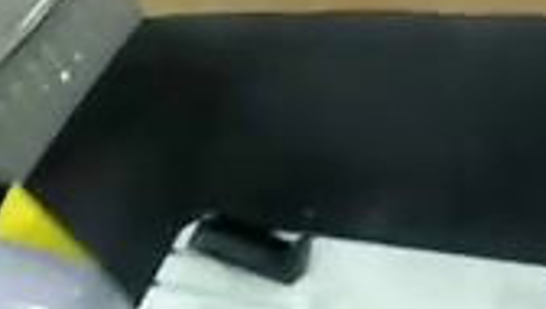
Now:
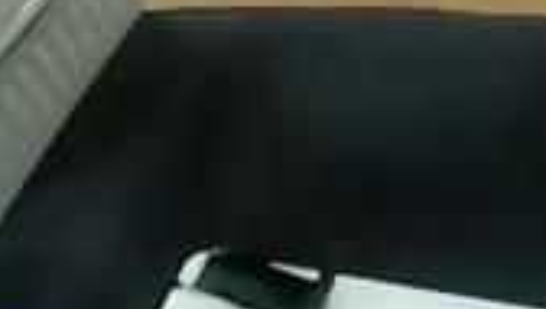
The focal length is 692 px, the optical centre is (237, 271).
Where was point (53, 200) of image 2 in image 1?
[59, 183]
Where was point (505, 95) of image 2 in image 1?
[474, 81]
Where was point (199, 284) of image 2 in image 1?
[192, 246]
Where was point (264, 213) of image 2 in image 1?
[255, 186]
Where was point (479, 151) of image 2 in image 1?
[450, 129]
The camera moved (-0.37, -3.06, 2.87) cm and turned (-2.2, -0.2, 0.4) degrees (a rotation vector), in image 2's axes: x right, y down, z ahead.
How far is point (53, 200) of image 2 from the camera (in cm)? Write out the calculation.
Match in image 1: (59, 183)
Lens distortion: small
Without the rotation = (59, 183) rotated by (2.2, 0.2, -0.4) degrees = (60, 157)
Disparity in y = 157 - 200 = -43 px
Pixels from centre = 157 - 271 = -114 px
Depth = (focal length * move down - pixels from centre * move ahead) / disparity = (692 * (-3.06) - (-114) * 2.87) / (-43) = (-2117.52 - (-327.18)) / (-43) = -1790.34 / (-43) = 41.6 cm
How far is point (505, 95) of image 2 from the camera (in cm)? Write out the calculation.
Match in image 1: (474, 81)
Lens distortion: too large to triangulate
Depth by eye ≈ 31.7 cm
